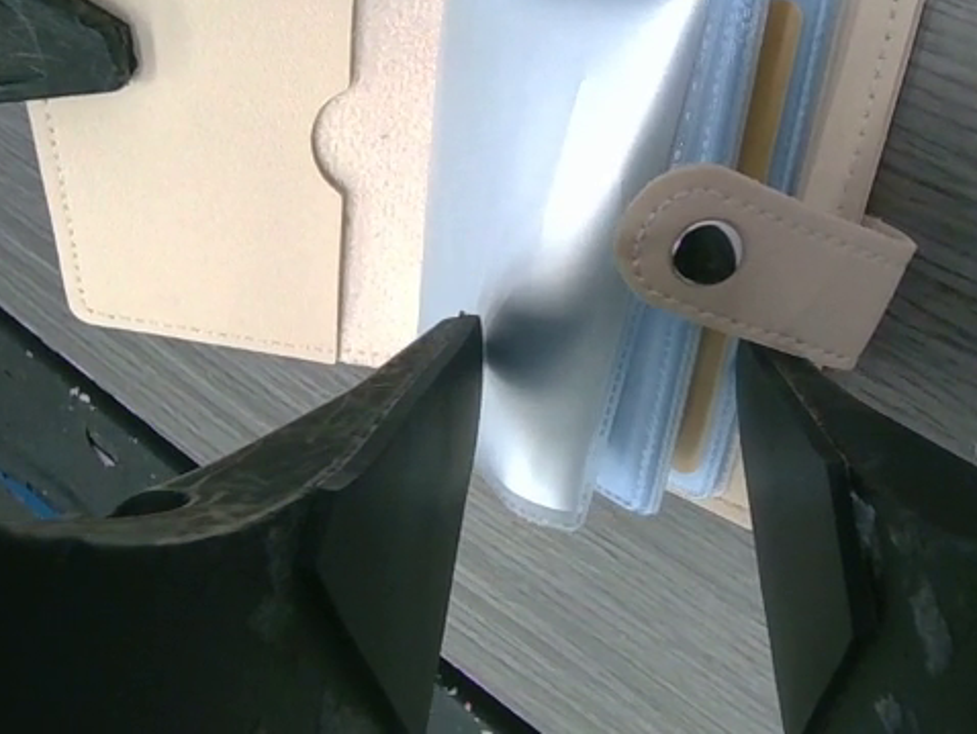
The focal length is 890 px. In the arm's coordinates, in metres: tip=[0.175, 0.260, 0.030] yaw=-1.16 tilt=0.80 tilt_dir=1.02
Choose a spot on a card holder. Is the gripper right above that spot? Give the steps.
Card holder: at (236, 172)
Going straight down, the gripper lands at: (600, 346)
Offset right in the picture ≈ -0.074 m
Offset up in the picture ≈ 0.025 m
Picture right, in the arm's axes = (cos(yaw), sin(yaw)) = (cos(-1.16), sin(-1.16)) = (0.399, -0.917)
Picture up, in the arm's axes = (-sin(yaw), cos(yaw)) = (0.917, 0.399)
Move = offset right * picture right + offset up * picture up = -0.074 * (0.399, -0.917) + 0.025 * (0.917, 0.399) = (-0.007, 0.078) m
Goal = tip + move = (0.175, 0.260) + (-0.007, 0.078) = (0.168, 0.338) m
Distance to move = sqrt((-0.007)^2 + 0.078^2) = 0.078 m
Lined up (within 0.02 m)? 0.078 >= 0.02, so no
